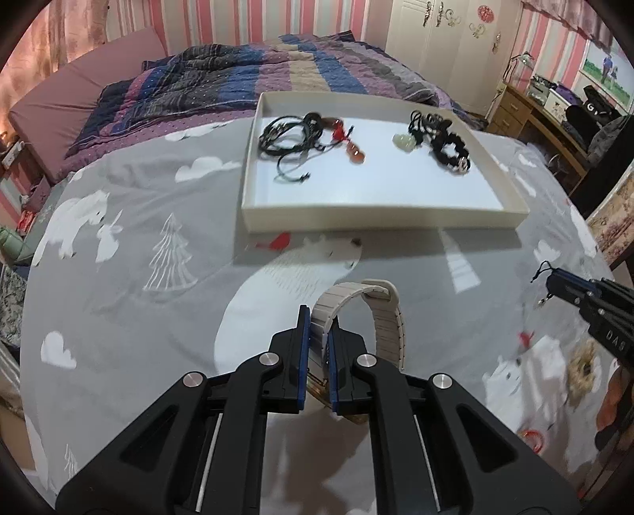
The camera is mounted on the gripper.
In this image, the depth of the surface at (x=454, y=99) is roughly 203.1 cm.
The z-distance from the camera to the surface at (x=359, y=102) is 31.9 cm.
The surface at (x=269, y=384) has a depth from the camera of 6.7 cm.
